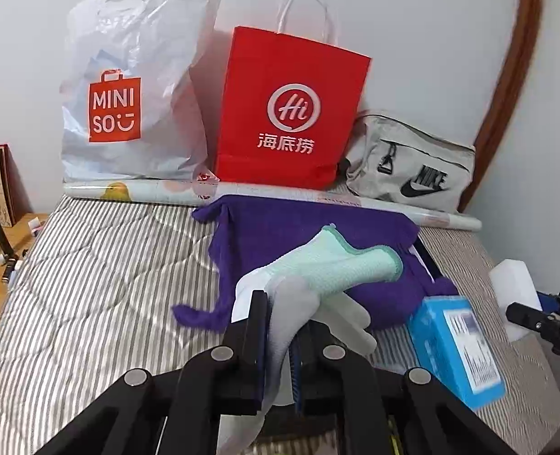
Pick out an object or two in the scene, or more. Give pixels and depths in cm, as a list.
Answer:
- glove (325, 276): 12.8 cm

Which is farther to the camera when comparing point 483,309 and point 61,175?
point 61,175

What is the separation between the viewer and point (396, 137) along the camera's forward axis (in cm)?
49.2

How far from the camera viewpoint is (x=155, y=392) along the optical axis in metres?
0.062

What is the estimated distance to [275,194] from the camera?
0.435 metres

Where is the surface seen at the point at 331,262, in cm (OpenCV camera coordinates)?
(2.6, 1.8, 14.1)

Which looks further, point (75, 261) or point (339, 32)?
point (339, 32)

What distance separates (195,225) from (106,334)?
0.207 meters

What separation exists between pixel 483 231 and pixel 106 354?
92.0 cm

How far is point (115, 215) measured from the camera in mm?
373

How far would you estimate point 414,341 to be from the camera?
31.2 centimetres

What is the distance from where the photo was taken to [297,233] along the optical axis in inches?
16.84

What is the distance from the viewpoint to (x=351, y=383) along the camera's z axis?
6.2 cm

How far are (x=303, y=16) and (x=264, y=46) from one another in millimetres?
157

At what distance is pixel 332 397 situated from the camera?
0.063 metres

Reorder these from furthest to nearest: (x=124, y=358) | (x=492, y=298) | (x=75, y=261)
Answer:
(x=492, y=298), (x=75, y=261), (x=124, y=358)

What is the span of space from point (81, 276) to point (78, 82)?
0.277 metres

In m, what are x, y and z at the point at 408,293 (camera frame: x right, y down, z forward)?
(0.194, 0.098, 0.380)
